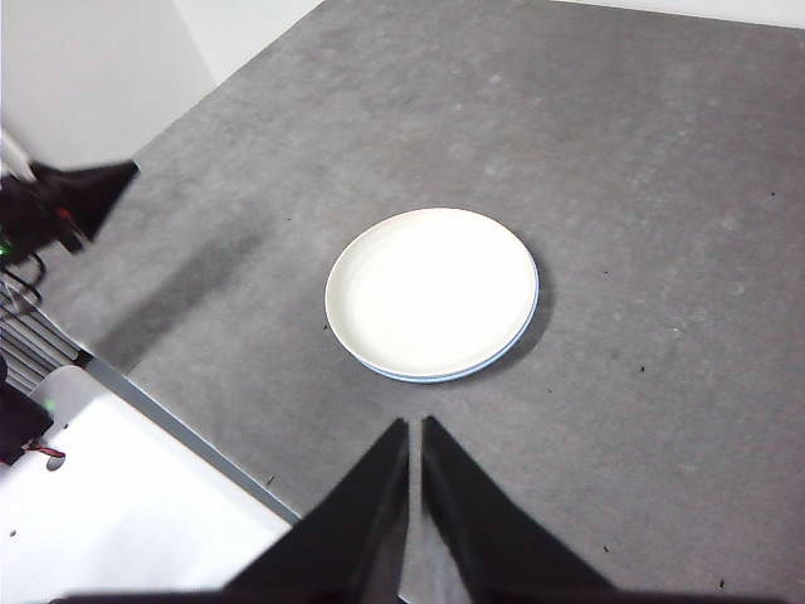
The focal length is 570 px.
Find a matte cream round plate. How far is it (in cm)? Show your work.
Position in the image: (430, 293)
Opposite edges: (363, 363), (501, 224)
Size in pixels = sqrt((501 - 363)^2 + (363 - 224)^2) = 196 px
Physical size ≈ 19.4 cm
Distance = focal length * physical size / size in pixels = 570 * 19.4 / 196 = 56.4 cm
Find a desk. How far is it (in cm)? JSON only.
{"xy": [654, 189], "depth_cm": 58.4}
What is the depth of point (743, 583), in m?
0.372
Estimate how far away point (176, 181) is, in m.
0.772
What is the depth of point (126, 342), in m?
0.618
